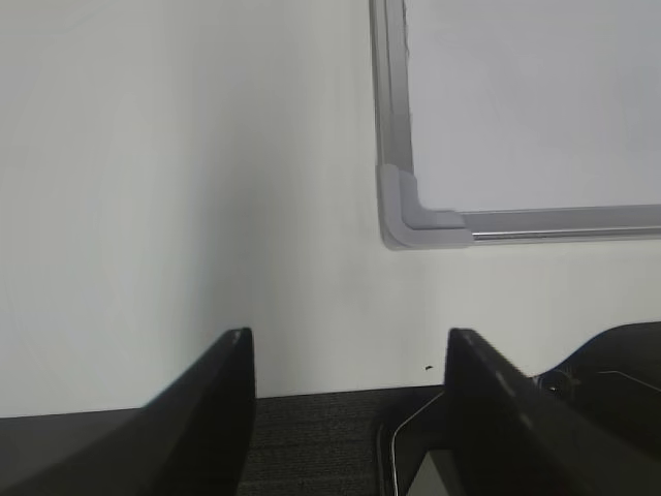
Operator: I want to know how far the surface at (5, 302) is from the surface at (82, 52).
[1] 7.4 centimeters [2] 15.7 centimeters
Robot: [2]
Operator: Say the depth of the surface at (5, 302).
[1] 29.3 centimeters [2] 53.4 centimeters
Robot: [1]
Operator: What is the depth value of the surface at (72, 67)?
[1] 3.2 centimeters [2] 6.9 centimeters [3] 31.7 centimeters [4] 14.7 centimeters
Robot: [3]
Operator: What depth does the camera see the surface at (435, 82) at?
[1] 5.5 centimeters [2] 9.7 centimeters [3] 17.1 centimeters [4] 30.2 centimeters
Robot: [4]
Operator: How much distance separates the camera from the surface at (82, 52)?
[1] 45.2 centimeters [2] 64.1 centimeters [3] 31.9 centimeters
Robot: [3]
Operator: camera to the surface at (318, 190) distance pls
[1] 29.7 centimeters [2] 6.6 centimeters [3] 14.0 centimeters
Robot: [1]
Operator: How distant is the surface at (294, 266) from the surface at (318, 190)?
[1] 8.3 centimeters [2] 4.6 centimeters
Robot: [2]
